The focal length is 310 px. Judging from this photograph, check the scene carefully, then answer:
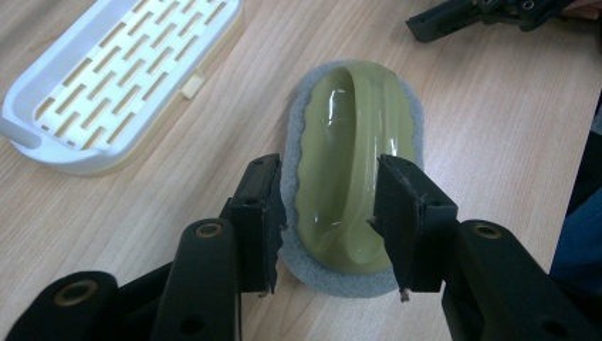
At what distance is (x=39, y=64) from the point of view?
168 mm

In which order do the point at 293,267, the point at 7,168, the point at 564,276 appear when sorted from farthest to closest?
the point at 564,276 → the point at 7,168 → the point at 293,267

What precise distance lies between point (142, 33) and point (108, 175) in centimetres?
9.2

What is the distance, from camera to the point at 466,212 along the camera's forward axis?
189 mm

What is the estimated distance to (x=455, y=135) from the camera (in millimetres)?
204

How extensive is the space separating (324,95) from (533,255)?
0.158m

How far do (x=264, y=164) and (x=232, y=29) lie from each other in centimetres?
14.7

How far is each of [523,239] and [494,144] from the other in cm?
6.2

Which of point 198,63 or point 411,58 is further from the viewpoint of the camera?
point 411,58

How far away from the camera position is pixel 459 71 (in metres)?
0.218

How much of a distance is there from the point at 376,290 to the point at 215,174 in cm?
11.1

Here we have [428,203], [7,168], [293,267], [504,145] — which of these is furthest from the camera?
[504,145]

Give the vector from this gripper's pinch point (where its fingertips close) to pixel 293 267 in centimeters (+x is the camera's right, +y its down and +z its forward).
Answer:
(-1.4, 4.1, 4.1)

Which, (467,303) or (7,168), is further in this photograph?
(7,168)

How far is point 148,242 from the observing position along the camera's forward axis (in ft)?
0.563

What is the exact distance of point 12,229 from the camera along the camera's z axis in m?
0.169

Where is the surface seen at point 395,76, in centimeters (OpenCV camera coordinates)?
(4.9, -5.0, 16.1)

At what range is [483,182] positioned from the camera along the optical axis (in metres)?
0.196

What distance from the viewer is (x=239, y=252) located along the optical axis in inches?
3.03

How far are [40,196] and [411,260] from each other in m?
0.201

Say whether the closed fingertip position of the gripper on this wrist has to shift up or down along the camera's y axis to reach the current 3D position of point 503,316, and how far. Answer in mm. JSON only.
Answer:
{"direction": "down", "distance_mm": 16}

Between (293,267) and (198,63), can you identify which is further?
(198,63)

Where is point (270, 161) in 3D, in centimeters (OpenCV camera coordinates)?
(-1.0, -0.3, 9.8)

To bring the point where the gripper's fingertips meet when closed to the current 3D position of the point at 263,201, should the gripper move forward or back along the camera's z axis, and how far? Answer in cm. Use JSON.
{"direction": "back", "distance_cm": 3.7}

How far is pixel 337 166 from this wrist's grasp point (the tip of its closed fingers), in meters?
0.041

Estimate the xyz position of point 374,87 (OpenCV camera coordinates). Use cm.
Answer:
(3.5, -4.0, 14.9)

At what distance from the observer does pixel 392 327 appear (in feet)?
0.553
